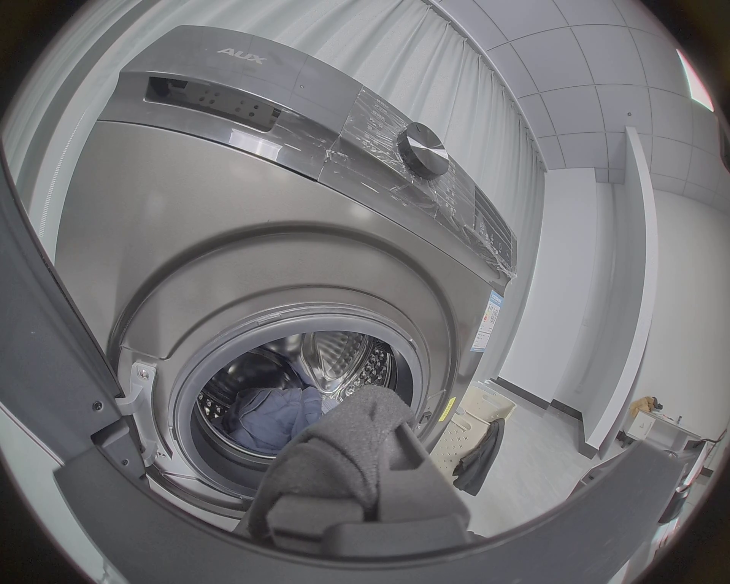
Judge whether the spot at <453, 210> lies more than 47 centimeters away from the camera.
No.
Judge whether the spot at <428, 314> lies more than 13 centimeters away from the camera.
Yes.
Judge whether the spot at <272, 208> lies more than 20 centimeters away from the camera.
No.
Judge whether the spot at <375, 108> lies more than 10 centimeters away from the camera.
Yes.
